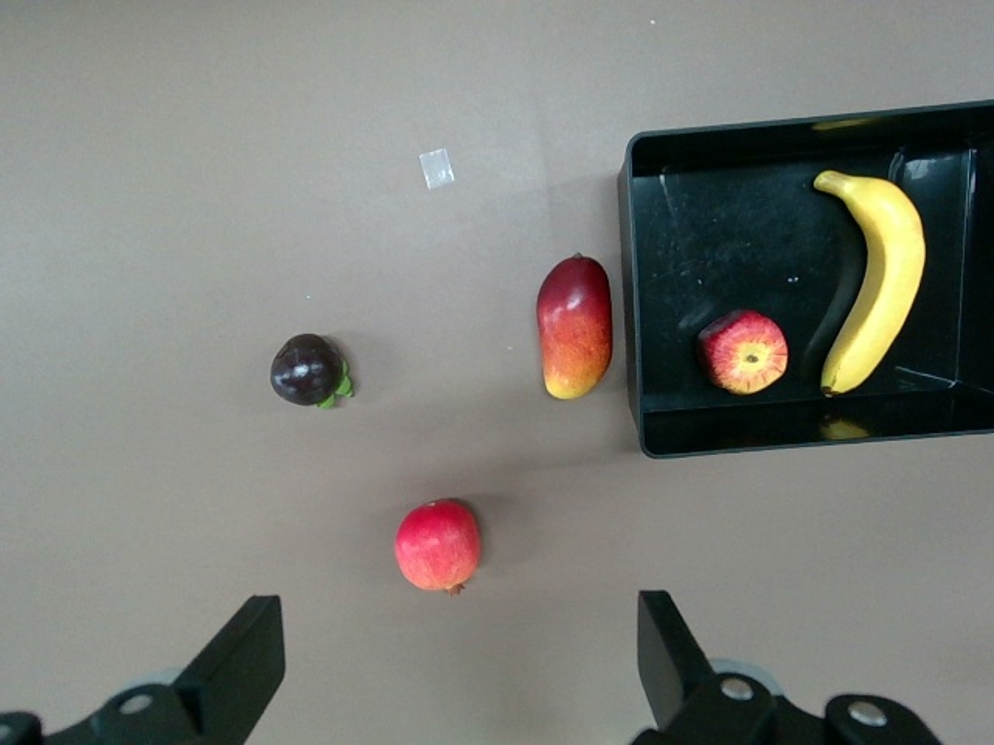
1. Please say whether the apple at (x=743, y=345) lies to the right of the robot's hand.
yep
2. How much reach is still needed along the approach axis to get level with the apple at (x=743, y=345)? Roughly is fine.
32 cm
